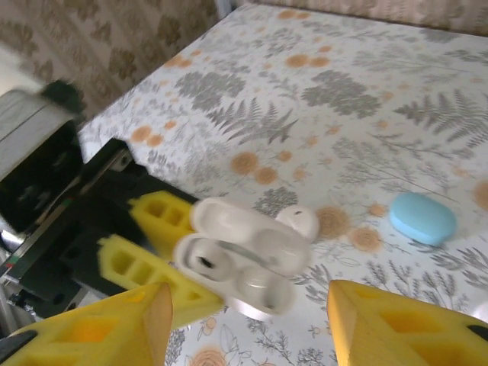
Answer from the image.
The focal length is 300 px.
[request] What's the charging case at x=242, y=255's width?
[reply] 2.1 inches.
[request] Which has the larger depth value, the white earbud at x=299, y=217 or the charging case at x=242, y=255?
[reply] The white earbud.
